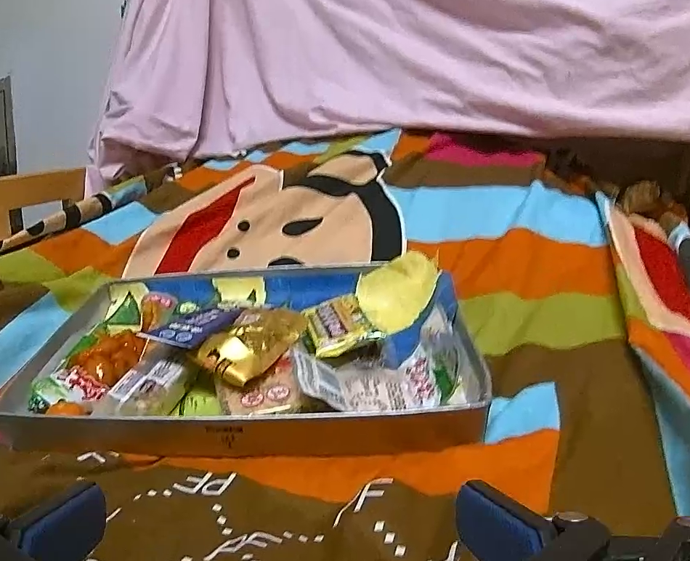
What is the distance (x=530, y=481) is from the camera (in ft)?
0.888

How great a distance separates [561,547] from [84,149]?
148.6 centimetres

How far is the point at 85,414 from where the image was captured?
1.127ft

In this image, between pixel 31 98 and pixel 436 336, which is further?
pixel 31 98

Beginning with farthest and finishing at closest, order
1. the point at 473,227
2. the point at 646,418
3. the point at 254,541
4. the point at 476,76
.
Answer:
the point at 476,76
the point at 473,227
the point at 646,418
the point at 254,541

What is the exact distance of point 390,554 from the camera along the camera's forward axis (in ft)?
0.739

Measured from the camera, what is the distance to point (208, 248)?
58.7cm

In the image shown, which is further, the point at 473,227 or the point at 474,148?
the point at 474,148

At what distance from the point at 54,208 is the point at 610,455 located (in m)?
0.905

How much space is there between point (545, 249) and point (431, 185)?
0.541 feet

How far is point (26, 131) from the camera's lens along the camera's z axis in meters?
1.372

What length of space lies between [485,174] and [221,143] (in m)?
0.498

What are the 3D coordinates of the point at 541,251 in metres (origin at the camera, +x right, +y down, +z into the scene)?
(0.197, -0.033, 0.523)

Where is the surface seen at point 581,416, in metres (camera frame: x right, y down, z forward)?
(0.153, 0.081, 0.316)

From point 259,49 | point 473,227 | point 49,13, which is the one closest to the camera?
point 473,227

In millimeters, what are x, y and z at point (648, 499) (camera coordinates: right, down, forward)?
(166, 108, 241)

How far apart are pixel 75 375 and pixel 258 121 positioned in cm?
61.7

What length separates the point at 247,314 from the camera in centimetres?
45.0

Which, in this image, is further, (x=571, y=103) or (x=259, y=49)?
(x=259, y=49)

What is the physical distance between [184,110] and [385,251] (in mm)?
555

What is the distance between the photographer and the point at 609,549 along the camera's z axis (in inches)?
3.05

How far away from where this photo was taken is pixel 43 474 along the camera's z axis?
0.272m

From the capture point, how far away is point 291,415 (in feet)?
1.032
